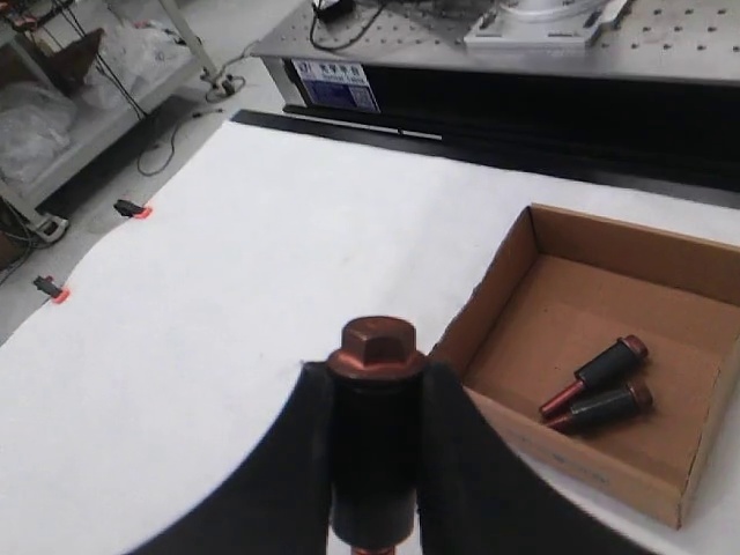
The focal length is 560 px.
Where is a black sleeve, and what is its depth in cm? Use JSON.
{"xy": [374, 445], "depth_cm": 10.3}
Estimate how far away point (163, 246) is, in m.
0.623
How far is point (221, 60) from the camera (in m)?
2.787
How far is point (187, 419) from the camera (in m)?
0.457
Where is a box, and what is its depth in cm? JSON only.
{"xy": [496, 337], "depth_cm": 40.0}
